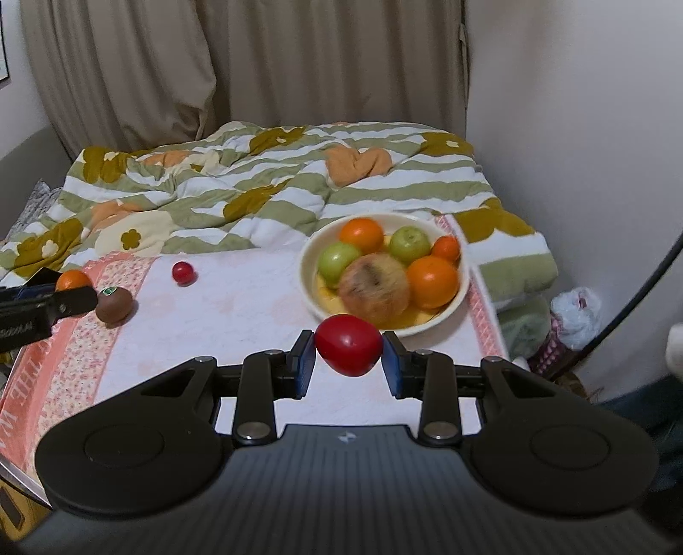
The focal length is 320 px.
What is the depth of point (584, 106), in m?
0.529
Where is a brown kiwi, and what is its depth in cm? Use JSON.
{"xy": [113, 304], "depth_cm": 34.0}
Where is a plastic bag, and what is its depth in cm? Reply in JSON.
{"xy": [576, 318], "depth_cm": 60.3}
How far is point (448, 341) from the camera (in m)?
0.317
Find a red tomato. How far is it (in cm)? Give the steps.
Pixel: (349, 345)
Edges: (325, 319), (372, 367)
Apparent size = sqrt((372 - 325)^2 + (367 - 319)^2) = 67 px
Physical size: about 2.9 cm
Distance = focal length * physical size / apparent size = 320 * 2.9 / 67 = 13.9 cm
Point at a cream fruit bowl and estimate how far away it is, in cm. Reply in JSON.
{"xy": [444, 314], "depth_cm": 30.3}
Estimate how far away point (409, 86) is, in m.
1.311
